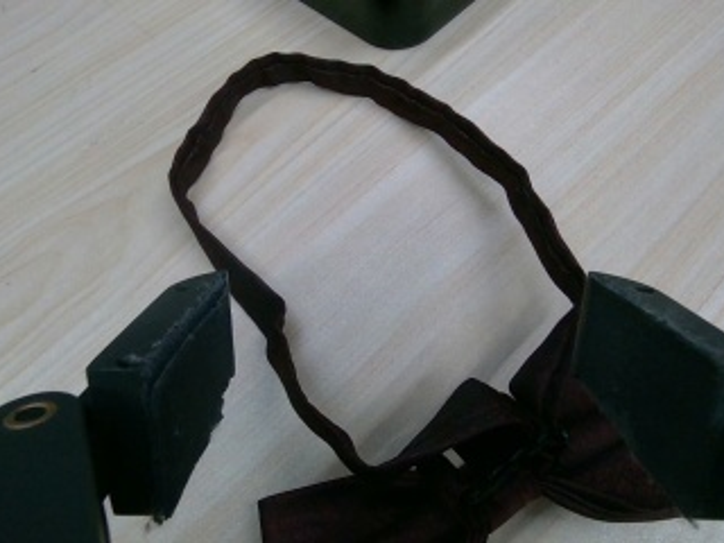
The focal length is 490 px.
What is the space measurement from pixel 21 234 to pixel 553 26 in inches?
8.78

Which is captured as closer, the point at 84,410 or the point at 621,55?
the point at 84,410

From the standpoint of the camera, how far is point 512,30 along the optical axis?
0.20 metres

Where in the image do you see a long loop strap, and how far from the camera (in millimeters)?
(381, 91), 189 millimeters

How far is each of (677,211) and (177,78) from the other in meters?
0.20

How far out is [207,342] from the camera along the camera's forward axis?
3.34 inches

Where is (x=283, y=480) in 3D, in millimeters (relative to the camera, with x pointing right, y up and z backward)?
(-22, -59, -137)

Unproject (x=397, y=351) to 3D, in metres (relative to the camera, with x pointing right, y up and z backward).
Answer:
(0.011, -0.025, -0.150)

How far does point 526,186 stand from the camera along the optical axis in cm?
15.9

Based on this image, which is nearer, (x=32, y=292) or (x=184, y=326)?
(x=184, y=326)

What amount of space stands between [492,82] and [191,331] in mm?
160

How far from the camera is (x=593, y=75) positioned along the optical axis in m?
0.19

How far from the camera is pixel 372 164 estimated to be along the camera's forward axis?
0.588 ft

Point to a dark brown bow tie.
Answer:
[469,480]

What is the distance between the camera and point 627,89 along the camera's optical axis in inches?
7.25

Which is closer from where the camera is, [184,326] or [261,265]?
[184,326]

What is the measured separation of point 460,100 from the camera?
0.19m

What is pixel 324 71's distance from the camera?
0.632ft

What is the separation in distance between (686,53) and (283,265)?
175mm
